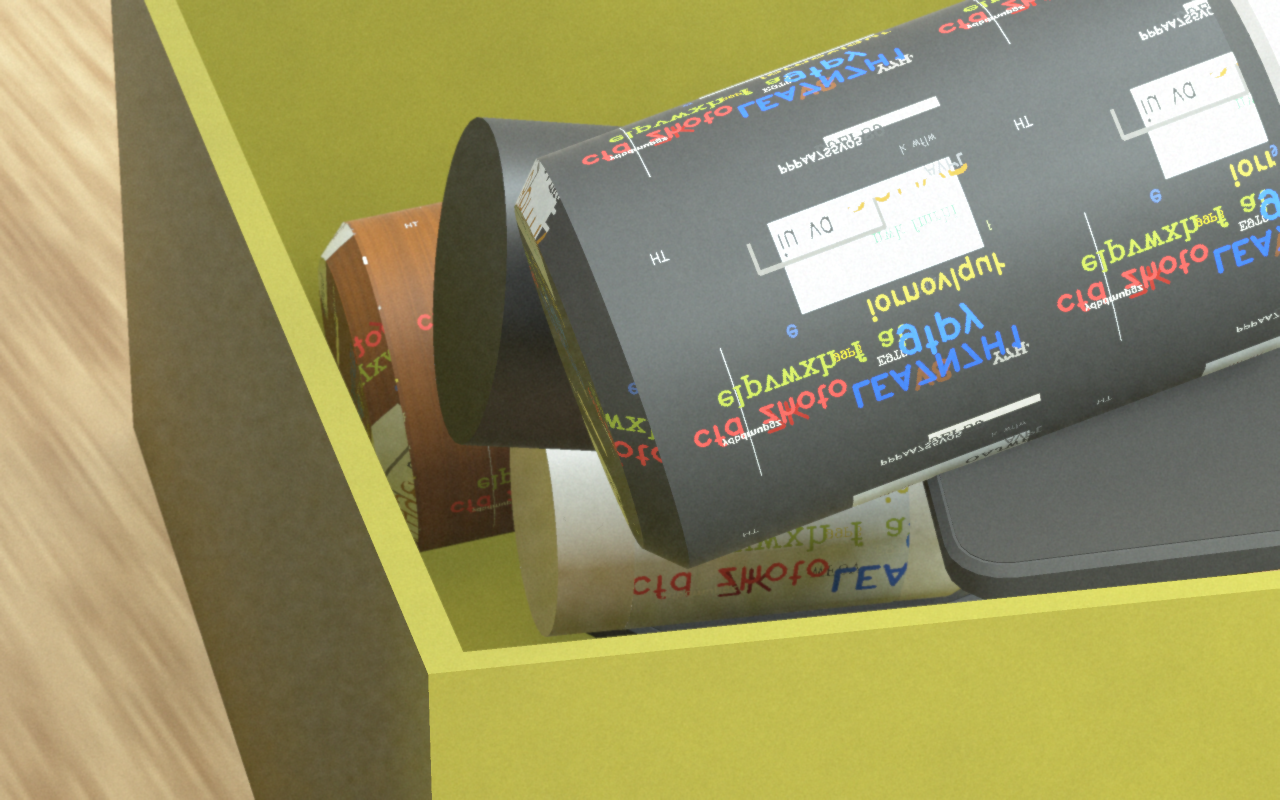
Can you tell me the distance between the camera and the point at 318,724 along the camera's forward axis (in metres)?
0.837

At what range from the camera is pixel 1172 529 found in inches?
32.75

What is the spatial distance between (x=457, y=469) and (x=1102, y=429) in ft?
0.629

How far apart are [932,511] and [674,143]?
0.077 m

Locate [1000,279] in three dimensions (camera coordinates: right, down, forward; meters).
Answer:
(0.059, -0.020, 0.818)

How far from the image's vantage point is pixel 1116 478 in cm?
84.3

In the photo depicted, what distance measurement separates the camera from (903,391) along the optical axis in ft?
2.695

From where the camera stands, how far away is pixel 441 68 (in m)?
1.095

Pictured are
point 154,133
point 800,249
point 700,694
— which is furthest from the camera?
point 154,133

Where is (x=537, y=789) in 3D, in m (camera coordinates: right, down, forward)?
(-0.015, 0.056, 0.719)

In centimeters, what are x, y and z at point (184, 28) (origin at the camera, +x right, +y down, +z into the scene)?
(-9.0, -7.4, 99.2)

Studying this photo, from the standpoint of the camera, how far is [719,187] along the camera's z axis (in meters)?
0.820

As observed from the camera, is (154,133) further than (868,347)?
Yes

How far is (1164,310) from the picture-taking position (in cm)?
82.7

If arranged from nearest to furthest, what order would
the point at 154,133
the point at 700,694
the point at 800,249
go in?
the point at 700,694
the point at 800,249
the point at 154,133

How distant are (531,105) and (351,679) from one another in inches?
13.04

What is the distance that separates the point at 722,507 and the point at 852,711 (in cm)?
10.6

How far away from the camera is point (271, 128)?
1091 millimetres

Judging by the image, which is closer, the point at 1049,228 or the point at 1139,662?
the point at 1139,662

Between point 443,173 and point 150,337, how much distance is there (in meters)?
0.083

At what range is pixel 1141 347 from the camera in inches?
32.71

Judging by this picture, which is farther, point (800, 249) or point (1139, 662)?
point (800, 249)

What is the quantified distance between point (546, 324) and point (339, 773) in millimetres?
108
